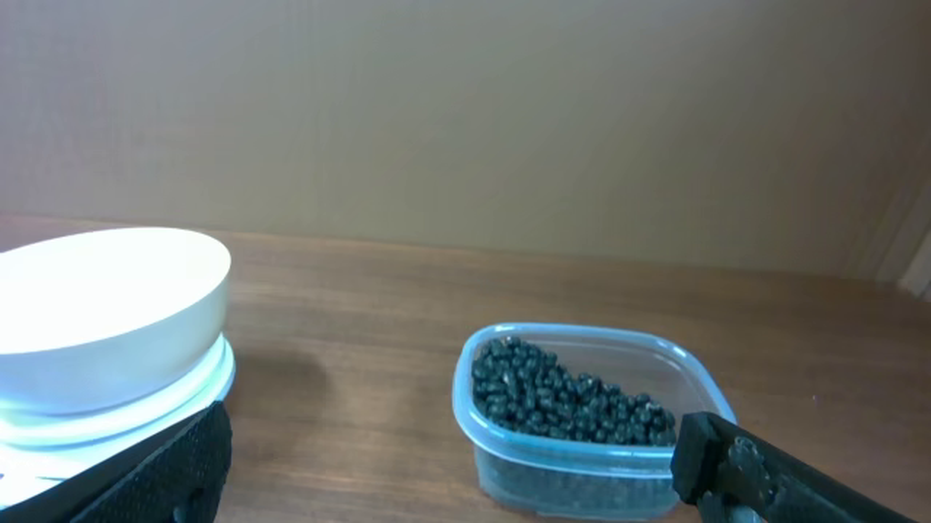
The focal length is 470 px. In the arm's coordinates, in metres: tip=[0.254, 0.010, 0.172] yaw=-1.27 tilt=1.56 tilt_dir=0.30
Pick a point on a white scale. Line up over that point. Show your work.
White scale: at (53, 445)
Spot straight below the gripper: below the picture
Gap right in the picture ≈ -0.233 m
Gap up in the picture ≈ 0.130 m
Picture right, in the arm's axes = (cos(yaw), sin(yaw)) = (cos(-1.27), sin(-1.27)) = (0.296, -0.955)
Picture up, in the arm's axes = (-sin(yaw), cos(yaw)) = (0.955, 0.296)
Move = gap right × picture right + gap up × picture up = -0.233 × (0.296, -0.955) + 0.130 × (0.955, 0.296) = (0.055, 0.261) m
Target = tip + move = (0.254, 0.010) + (0.055, 0.261) = (0.309, 0.271) m
Length of the move = √(0.055² + 0.261²) = 0.267 m
Lined up before the move (within 0.02 m)? 0.267 ≥ 0.02, so no
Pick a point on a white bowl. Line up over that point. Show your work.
White bowl: at (114, 292)
Spot straight below the gripper: below the picture
Gap right in the picture ≈ -0.271 m
Gap up in the picture ≈ 0.251 m
Picture right, in the arm's axes = (cos(yaw), sin(yaw)) = (cos(-1.27), sin(-1.27)) = (0.296, -0.955)
Picture up, in the arm's axes = (-sin(yaw), cos(yaw)) = (0.955, 0.296)
Move = gap right × picture right + gap up × picture up = -0.271 × (0.296, -0.955) + 0.251 × (0.955, 0.296) = (0.159, 0.333) m
Target = tip + move = (0.254, 0.010) + (0.159, 0.333) = (0.413, 0.343) m
Length of the move = √(0.159² + 0.333²) = 0.369 m
Lined up before the move (within 0.02 m)? 0.369 ≥ 0.02, so no
